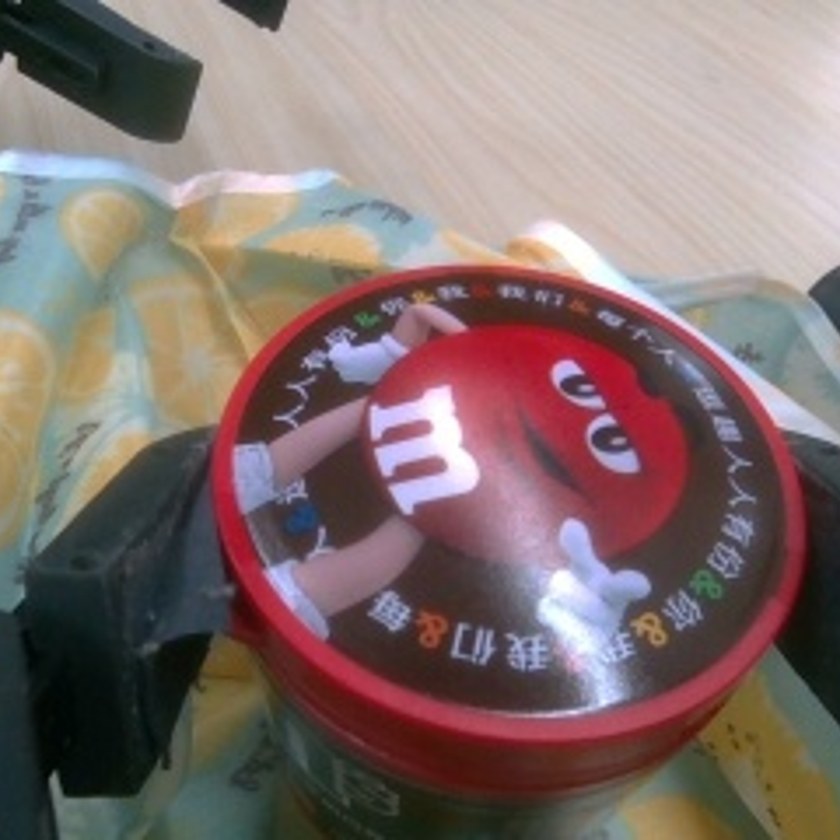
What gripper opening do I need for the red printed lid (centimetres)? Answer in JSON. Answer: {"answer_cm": 6}
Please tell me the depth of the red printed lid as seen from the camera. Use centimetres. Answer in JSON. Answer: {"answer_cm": 8}
